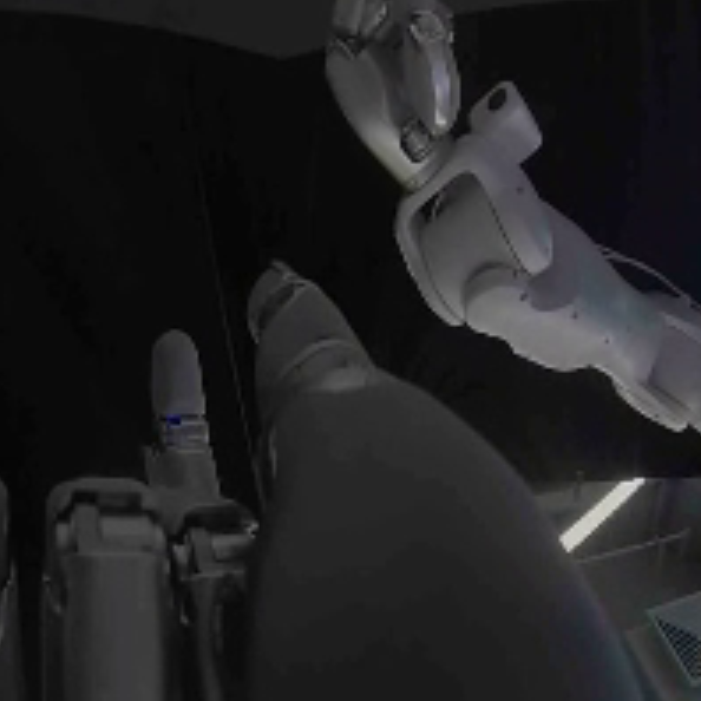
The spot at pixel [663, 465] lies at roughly 4.8 feet from the camera.
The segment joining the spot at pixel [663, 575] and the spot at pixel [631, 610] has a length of 1.4 feet.
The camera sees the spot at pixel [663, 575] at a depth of 8.5 feet.
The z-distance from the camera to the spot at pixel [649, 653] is 7.2 feet.
